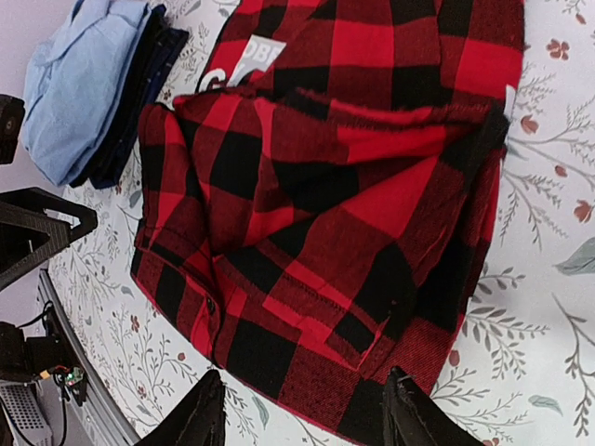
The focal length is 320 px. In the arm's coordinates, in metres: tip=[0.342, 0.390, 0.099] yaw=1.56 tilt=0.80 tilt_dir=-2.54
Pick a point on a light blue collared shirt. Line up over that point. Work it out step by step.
Light blue collared shirt: at (79, 84)
Where the gripper would land: (364, 348)
Gap right in the picture ≈ -0.284 m
Gap up in the picture ≈ 0.244 m
Picture right, in the arm's axes = (cos(yaw), sin(yaw)) = (cos(1.56), sin(1.56)) = (0.011, 1.000)
Picture up, in the arm's axes = (-sin(yaw), cos(yaw)) = (-1.000, 0.011)
Move = gap right · picture right + gap up · picture up = -0.284 · (0.011, 1.000) + 0.244 · (-1.000, 0.011) = (-0.247, -0.281) m
New position = tip + move = (0.342, 0.390) + (-0.247, -0.281) = (0.095, 0.109) m
Length of the move = √((-0.247)² + (-0.281)²) = 0.374 m
Lined up before moving (within 0.02 m)? 0.374 ≥ 0.02, so no
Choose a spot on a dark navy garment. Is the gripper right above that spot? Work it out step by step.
Dark navy garment: at (139, 93)
Where the gripper would land: (364, 348)
Gap right in the picture ≈ -0.244 m
Gap up in the picture ≈ 0.239 m
Picture right, in the arm's axes = (cos(yaw), sin(yaw)) = (cos(1.56), sin(1.56)) = (0.011, 1.000)
Picture up, in the arm's axes = (-sin(yaw), cos(yaw)) = (-1.000, 0.011)
Move = gap right · picture right + gap up · picture up = -0.244 · (0.011, 1.000) + 0.239 · (-1.000, 0.011) = (-0.242, -0.241) m
New position = tip + move = (0.342, 0.390) + (-0.242, -0.241) = (0.100, 0.149) m
Length of the move = √((-0.242)² + (-0.241)²) = 0.342 m
Lined up (within 0.02 m)? 0.342 ≥ 0.02, so no
